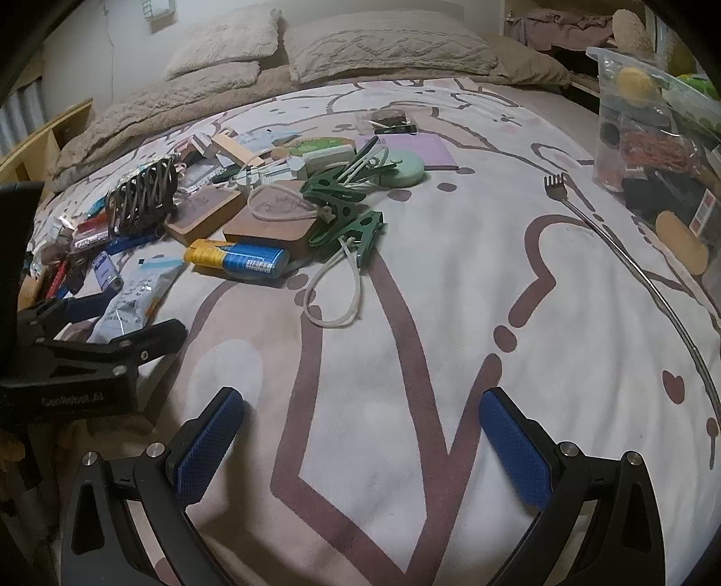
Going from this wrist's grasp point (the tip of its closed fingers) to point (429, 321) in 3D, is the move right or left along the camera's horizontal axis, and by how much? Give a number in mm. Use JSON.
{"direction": "right", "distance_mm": 31}

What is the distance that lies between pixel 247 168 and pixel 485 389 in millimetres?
259

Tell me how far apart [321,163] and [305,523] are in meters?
0.25

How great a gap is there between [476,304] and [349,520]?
114 millimetres

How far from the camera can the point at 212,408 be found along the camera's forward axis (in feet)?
0.29

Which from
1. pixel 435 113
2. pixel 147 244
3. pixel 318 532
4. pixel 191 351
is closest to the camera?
pixel 318 532

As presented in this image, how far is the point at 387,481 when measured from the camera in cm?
8.8

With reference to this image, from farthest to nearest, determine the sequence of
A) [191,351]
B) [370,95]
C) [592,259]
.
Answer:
1. [370,95]
2. [592,259]
3. [191,351]

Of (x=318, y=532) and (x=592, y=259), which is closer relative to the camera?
(x=318, y=532)

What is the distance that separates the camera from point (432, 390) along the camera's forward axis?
10.9 centimetres

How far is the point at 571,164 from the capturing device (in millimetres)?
264

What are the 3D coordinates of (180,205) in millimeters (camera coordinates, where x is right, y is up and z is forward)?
(-173, 99, 209)

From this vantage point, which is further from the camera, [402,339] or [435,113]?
[435,113]

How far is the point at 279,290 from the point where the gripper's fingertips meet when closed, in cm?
7.0

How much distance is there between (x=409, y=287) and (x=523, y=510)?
119 mm

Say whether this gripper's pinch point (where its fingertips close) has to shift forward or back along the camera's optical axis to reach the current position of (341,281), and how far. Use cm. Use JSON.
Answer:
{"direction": "forward", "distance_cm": 2.1}

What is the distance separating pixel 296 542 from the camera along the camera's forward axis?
7.3 centimetres

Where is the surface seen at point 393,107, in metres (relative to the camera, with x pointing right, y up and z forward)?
(0.051, 0.339, 0.375)

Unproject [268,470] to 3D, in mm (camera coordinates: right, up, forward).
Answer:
(-37, -63, 93)

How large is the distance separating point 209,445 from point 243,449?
0.03 meters

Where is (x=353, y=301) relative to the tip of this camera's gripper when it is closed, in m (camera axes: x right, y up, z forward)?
(-0.006, 0.041, 0.012)

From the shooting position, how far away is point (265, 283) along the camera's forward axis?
154 millimetres

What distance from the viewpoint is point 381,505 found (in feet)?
0.27

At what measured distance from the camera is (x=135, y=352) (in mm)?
102

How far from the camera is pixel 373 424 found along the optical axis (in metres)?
0.10

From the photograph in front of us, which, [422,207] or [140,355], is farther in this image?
[422,207]

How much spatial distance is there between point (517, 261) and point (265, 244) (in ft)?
0.50
